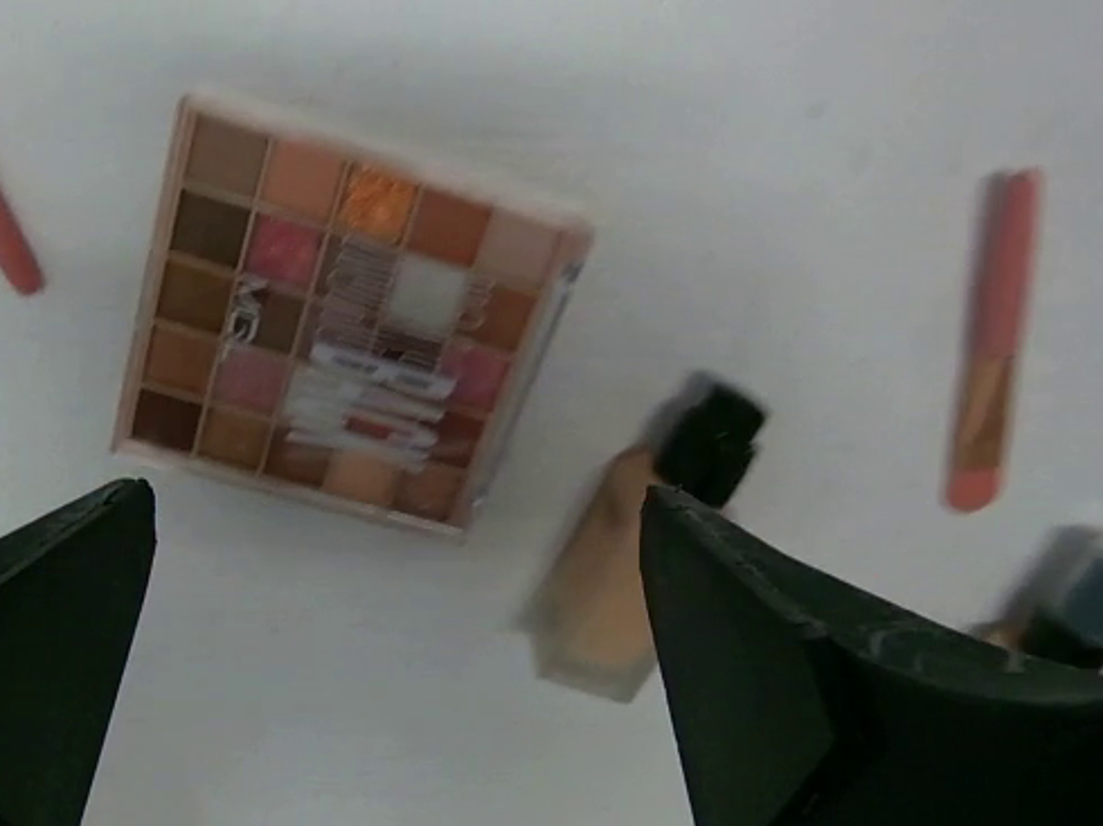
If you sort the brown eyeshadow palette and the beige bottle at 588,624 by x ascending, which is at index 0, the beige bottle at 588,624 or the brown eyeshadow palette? the brown eyeshadow palette
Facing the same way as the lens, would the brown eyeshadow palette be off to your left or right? left
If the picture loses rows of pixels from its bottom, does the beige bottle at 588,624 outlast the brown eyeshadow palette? no
